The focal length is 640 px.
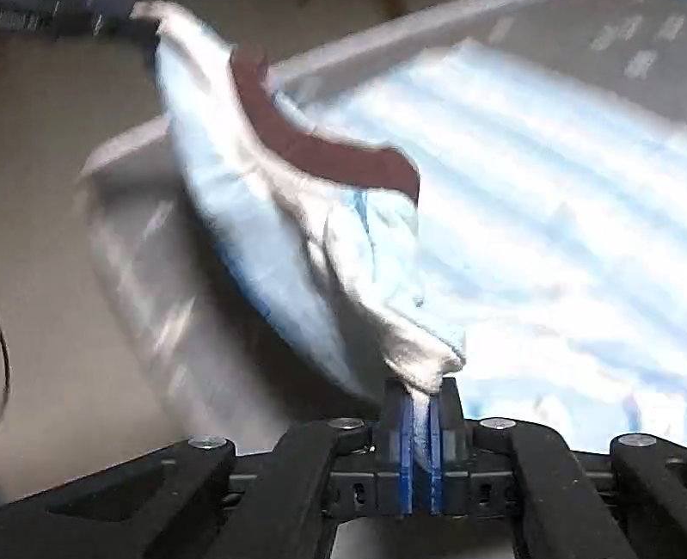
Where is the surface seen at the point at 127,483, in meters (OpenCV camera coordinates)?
(-0.030, 0.028, 0.082)

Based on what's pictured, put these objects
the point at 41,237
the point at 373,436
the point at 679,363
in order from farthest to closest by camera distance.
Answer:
the point at 41,237 > the point at 679,363 > the point at 373,436

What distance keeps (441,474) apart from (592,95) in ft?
1.573

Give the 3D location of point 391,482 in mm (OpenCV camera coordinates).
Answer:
(7, 32, 98)

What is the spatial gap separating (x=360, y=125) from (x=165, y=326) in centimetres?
23.0

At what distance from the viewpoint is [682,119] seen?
1.485 feet

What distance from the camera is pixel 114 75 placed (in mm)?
2642

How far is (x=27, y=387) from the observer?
4.238 feet

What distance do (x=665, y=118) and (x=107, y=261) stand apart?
0.437 metres

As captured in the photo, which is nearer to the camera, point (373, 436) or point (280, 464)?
point (280, 464)

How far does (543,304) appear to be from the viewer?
32.2 cm

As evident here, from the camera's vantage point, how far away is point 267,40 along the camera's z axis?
8.314ft

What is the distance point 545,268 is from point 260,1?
301.3 cm

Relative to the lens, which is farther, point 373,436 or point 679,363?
point 679,363

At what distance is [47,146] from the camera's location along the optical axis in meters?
2.194

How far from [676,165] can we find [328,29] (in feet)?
7.737

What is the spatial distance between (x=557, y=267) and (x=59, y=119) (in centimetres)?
246.4

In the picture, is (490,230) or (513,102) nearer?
(490,230)

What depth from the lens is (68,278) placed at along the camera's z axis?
1.564 meters

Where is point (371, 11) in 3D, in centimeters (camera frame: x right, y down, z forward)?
(10.4, -115.6, 261.7)

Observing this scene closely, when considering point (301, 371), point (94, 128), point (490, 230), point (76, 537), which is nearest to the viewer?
point (76, 537)

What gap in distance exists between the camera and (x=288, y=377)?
1.066ft

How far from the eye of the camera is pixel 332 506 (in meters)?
0.096
